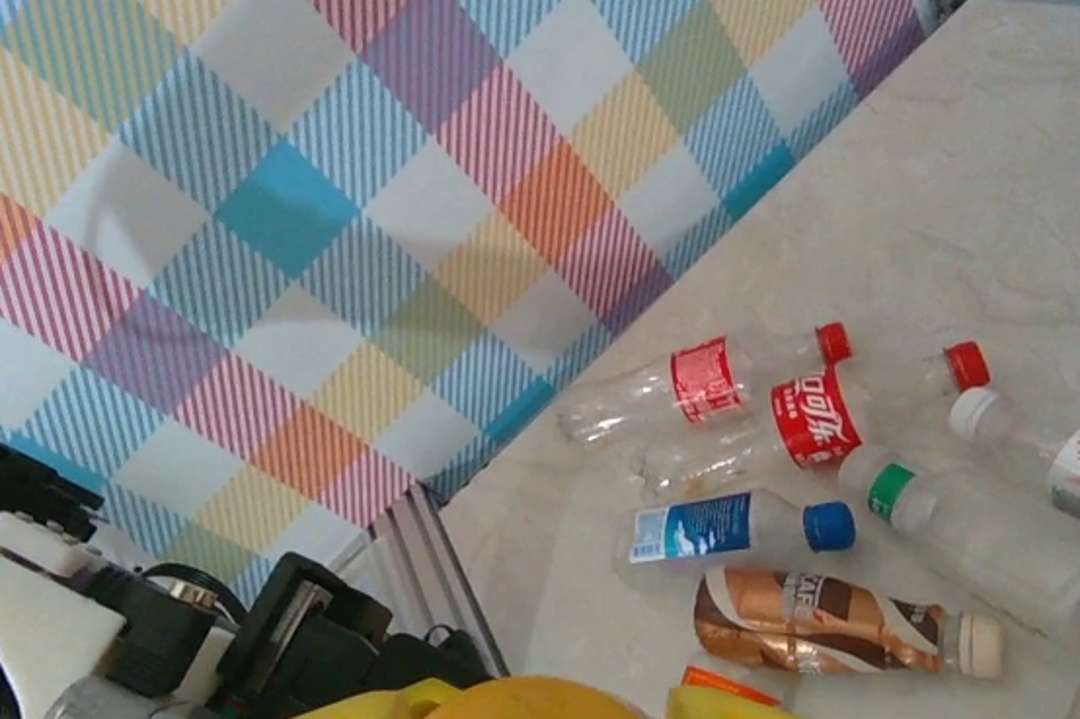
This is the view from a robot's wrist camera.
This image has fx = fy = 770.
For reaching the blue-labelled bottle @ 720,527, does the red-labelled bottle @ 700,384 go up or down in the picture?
down
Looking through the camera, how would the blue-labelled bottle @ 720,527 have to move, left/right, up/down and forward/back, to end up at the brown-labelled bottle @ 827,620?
right: 4.3cm; down: 4.5cm; back: 7.2cm
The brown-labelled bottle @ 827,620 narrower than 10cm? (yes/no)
yes
